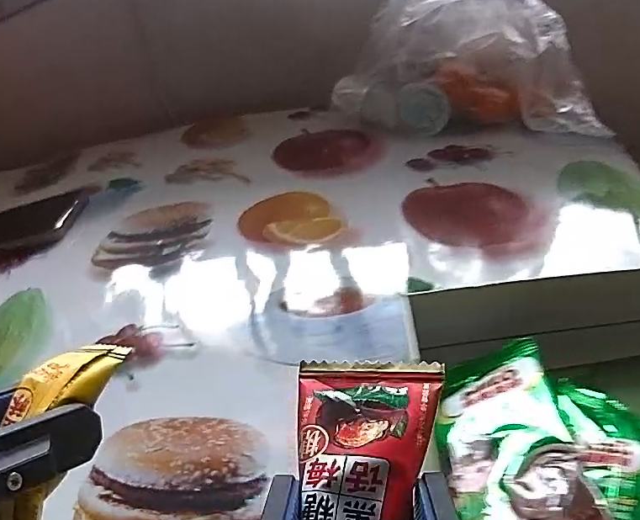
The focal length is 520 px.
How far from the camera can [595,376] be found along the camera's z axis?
21.0cm

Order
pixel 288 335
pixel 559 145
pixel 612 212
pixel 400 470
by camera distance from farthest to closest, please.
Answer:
pixel 559 145 → pixel 612 212 → pixel 288 335 → pixel 400 470

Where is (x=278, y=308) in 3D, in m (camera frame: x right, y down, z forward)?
(-0.023, 0.026, 0.283)

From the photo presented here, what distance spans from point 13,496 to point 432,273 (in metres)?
0.236

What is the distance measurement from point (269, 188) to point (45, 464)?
304 millimetres

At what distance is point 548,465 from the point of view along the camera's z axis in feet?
0.481

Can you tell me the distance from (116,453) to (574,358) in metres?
0.224

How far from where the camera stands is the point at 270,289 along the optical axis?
0.298 m

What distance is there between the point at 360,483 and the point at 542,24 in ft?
1.182

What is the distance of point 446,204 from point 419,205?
0.018m

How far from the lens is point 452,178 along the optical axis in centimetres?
37.3

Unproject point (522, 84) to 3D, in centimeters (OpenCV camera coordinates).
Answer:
(15.2, -14.1, 36.4)

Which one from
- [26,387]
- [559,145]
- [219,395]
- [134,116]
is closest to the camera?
[26,387]

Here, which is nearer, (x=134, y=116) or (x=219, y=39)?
(x=219, y=39)

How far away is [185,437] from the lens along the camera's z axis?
0.223 meters

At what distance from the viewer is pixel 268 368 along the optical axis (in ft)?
0.819

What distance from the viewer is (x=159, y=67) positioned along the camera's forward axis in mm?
547

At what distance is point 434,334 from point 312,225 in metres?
0.139

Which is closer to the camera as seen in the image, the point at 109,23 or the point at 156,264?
the point at 156,264

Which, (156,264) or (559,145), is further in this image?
(559,145)

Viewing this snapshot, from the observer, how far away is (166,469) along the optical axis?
21.0 cm

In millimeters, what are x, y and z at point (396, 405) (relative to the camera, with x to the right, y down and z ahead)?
(18, 35, 119)

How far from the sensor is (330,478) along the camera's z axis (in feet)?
0.358
